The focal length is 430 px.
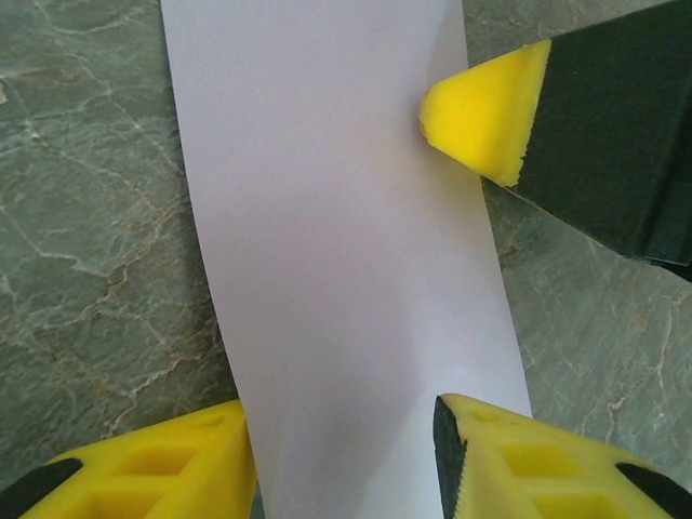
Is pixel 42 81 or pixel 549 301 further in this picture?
pixel 549 301

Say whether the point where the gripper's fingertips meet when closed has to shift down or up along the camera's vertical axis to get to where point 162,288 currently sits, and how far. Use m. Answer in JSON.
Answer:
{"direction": "up", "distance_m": 0.029}

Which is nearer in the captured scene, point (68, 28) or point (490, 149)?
point (68, 28)

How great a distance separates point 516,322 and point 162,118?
0.130m

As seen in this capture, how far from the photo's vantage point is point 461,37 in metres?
0.150

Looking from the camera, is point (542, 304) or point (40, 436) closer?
point (40, 436)

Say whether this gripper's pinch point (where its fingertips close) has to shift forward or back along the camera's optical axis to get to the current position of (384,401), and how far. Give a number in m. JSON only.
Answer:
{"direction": "forward", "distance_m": 0.025}

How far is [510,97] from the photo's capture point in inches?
4.08

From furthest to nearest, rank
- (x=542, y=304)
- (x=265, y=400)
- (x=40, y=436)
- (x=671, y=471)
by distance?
(x=671, y=471) → (x=542, y=304) → (x=265, y=400) → (x=40, y=436)

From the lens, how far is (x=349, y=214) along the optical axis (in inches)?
4.68

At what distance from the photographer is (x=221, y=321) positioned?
9.7cm

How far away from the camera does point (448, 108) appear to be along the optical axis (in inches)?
4.72

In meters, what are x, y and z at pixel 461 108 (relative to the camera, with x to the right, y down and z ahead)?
(0.033, -0.042, 0.116)

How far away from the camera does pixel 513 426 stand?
73mm

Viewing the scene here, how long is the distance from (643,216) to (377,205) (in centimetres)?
6.5

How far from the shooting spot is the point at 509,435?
0.070m

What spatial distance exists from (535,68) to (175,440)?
0.110m

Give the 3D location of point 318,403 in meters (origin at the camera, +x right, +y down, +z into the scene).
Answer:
(-0.006, 0.036, 0.108)

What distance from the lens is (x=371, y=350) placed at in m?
0.118

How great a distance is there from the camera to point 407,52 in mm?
136

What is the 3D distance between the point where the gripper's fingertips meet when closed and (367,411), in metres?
0.023

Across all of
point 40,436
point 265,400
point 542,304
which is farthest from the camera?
point 542,304

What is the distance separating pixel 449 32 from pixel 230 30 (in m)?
0.081

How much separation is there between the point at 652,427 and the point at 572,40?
18.7cm

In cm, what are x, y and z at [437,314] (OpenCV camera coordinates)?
(3.0, 1.7, 13.2)

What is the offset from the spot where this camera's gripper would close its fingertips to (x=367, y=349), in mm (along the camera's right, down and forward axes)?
(6, -10, 23)

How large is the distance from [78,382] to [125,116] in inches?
2.19
